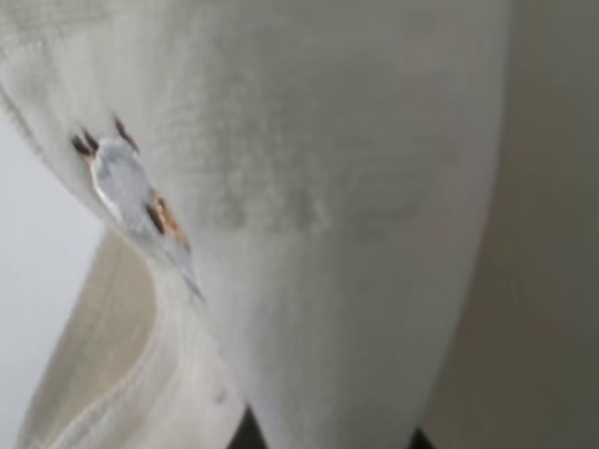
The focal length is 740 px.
Which is farther from the spot the photo was taken from, the surface at (520, 308) or the surface at (9, 414)? Reply in plain English.
=> the surface at (9, 414)
please estimate depth for the surface at (526, 278)
A rough figure will do. Reply in plain English.
=> It's about 16 cm away.
How far from the surface at (533, 220) is the surface at (4, 413)? A rough figure will do. Reply in plain English.
=> About 32 cm, straight-line.
Please compute the straight-line distance between the surface at (510, 224) and the surface at (9, 414). A rough figure will do. Reply in plain English.
=> Looks like 31 cm.
What distance is the surface at (4, 413) from the camera at? A rough figure will do. Reply in plain English.
=> The depth is 38 cm.
Estimate how far from the lens the surface at (533, 220) is. A rough figure will do. Reply in plain English.
=> Roughly 16 cm.
